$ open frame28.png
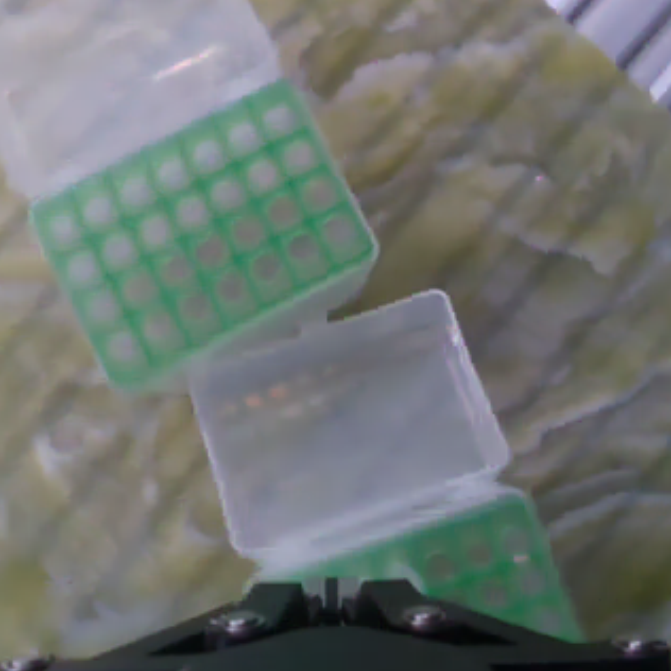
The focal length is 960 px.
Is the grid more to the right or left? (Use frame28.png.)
Left

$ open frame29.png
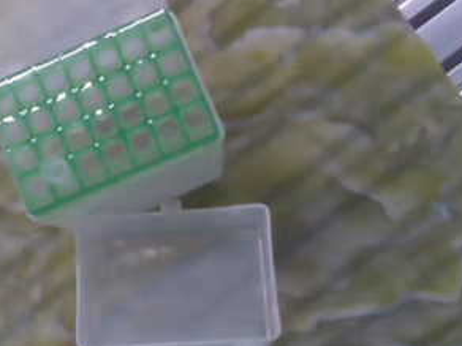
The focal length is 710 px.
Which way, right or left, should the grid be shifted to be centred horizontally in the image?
Right

